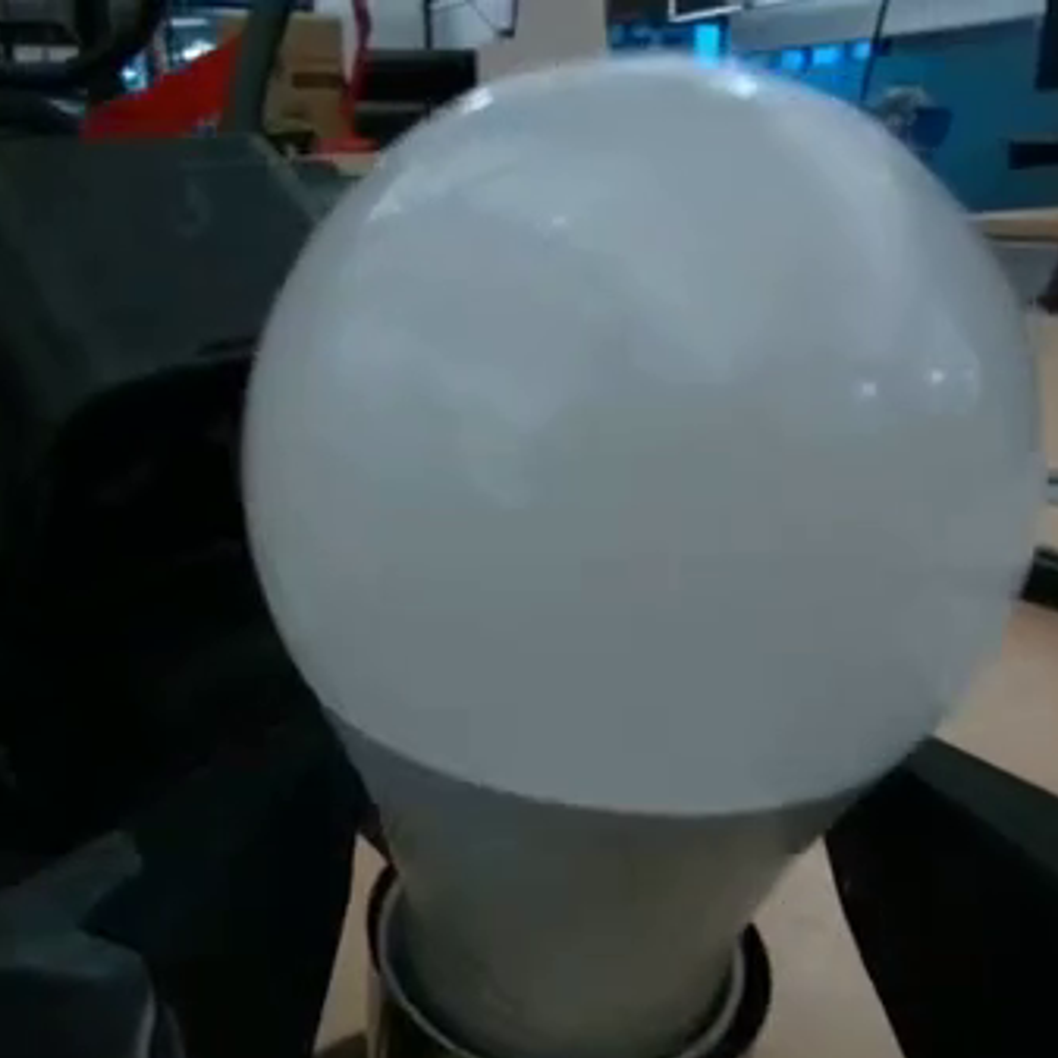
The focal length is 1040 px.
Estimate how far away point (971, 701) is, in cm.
38.3
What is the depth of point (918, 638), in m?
0.063
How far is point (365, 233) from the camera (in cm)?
6.5
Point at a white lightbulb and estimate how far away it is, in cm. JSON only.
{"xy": [638, 472], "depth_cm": 5.8}
